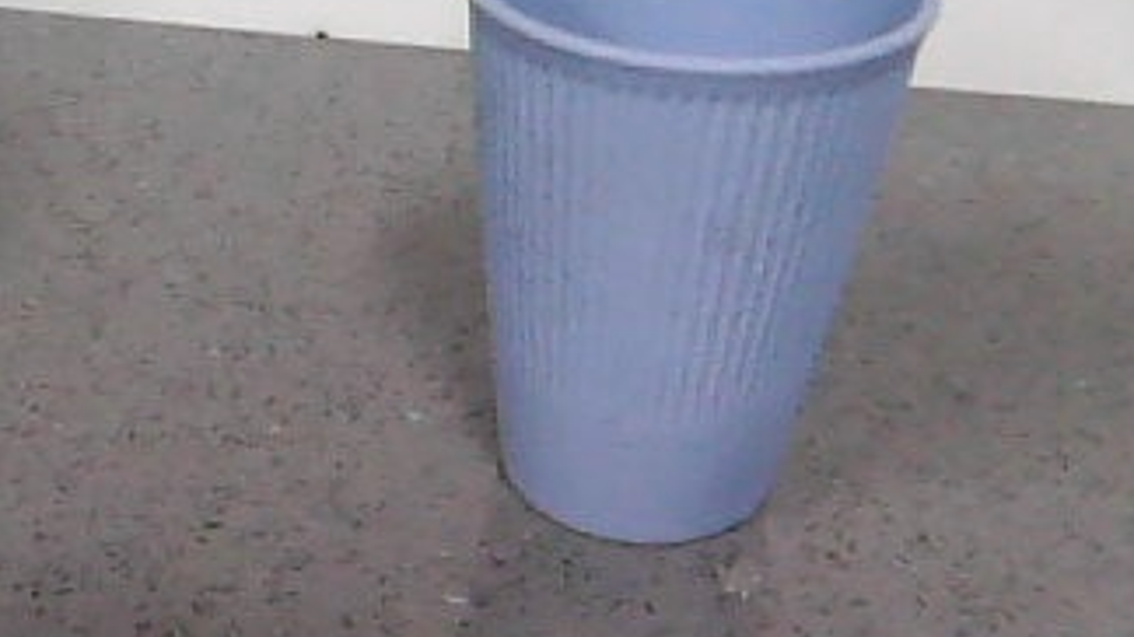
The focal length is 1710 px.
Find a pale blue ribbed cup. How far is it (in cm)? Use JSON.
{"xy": [659, 400], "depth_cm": 30.8}
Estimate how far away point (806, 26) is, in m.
0.323
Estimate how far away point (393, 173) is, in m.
0.468
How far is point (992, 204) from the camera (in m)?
0.458
